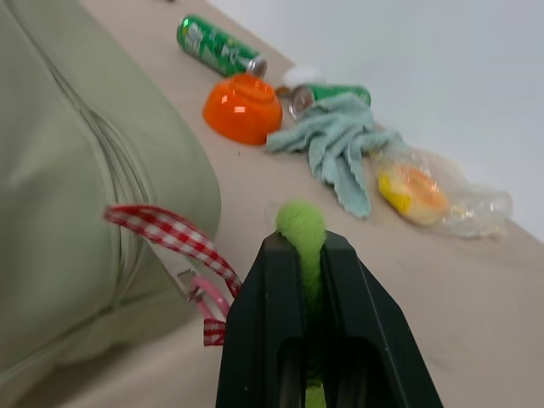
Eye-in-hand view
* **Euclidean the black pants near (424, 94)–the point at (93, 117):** Black pants not visible
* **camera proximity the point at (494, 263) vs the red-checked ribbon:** The red-checked ribbon
